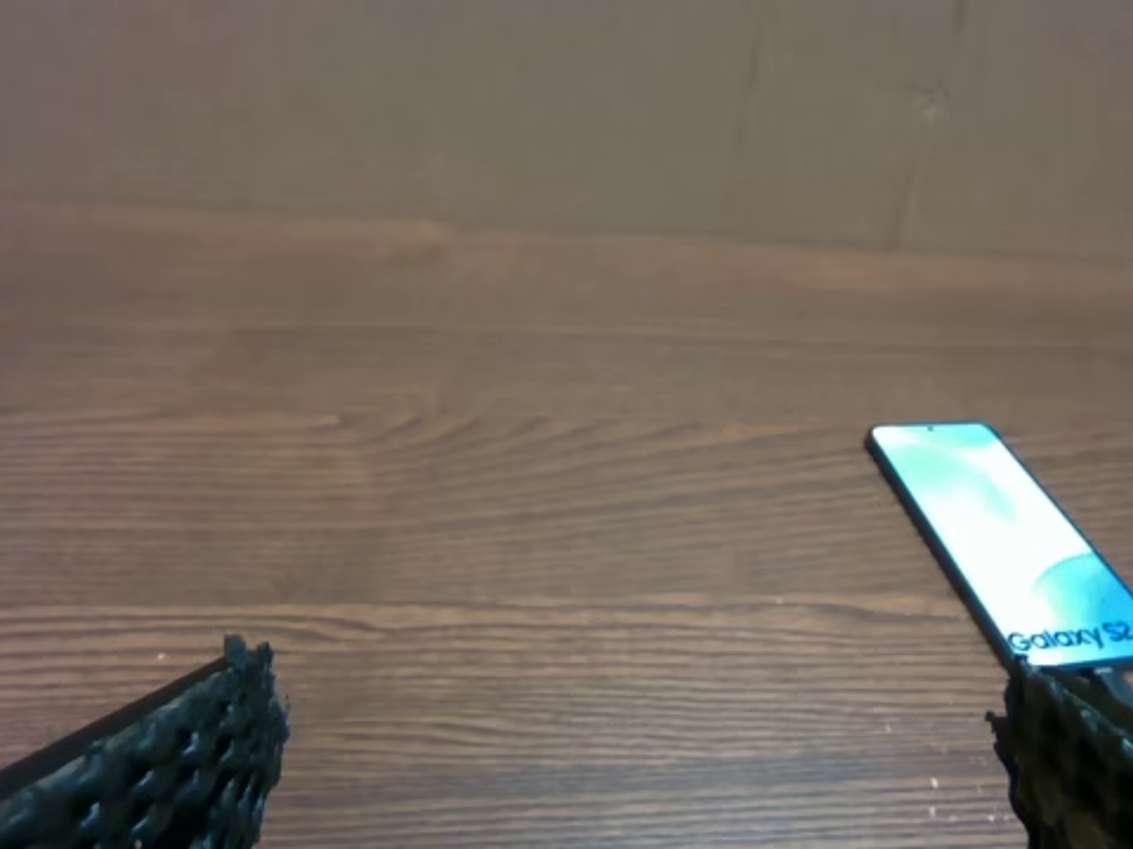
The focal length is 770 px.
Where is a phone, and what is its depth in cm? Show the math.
Position in the image: (1013, 543)
Edge pixels: (896, 425), (1103, 667)
Apparent span = √((1103 − 896)² + (667 − 425)²) = 318 px
Physical span ≈ 15.5 cm
Depth = focal length × physical span ÷ apparent span = 770 × 15.5 ÷ 318 = 37.5 cm
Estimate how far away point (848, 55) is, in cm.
56.1
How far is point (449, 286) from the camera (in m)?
0.511
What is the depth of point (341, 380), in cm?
41.2
